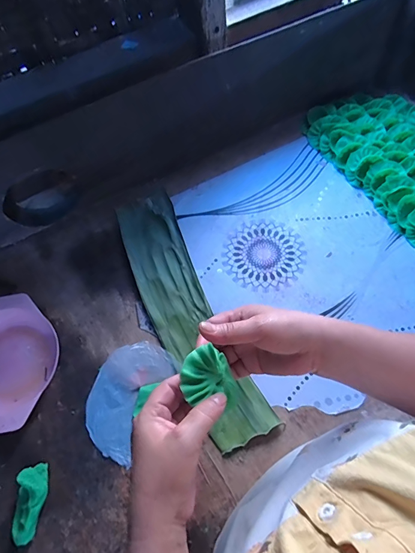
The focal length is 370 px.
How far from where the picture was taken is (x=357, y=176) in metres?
0.637

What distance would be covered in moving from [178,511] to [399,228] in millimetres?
533

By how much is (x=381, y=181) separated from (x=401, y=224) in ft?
0.265

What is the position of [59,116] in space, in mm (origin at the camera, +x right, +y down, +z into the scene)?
(-228, -247, 562)

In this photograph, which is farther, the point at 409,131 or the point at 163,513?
the point at 409,131

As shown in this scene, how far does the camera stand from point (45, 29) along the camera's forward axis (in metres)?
0.559

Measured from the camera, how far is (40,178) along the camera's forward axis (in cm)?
60.9

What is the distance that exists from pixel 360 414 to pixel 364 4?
0.635 meters

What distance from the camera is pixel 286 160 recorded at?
0.677 meters

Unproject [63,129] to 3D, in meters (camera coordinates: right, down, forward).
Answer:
(-0.226, -0.230, 0.572)

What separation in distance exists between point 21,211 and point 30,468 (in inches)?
15.97

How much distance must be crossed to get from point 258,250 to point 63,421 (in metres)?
0.382

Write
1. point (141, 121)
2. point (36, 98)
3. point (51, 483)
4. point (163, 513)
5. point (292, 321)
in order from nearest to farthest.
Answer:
1. point (163, 513)
2. point (292, 321)
3. point (51, 483)
4. point (36, 98)
5. point (141, 121)

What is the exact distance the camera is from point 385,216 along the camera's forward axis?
0.609m

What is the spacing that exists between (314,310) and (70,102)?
0.487 meters

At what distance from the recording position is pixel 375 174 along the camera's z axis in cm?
62.4

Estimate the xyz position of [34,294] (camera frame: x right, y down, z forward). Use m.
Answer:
(-0.272, 0.029, 0.574)

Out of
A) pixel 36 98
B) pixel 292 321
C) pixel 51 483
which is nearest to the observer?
pixel 292 321

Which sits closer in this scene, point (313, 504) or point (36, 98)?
point (313, 504)

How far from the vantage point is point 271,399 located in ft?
1.626

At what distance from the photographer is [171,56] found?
0.566m

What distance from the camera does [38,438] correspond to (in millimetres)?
490

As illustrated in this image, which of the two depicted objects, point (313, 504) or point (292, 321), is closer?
point (313, 504)
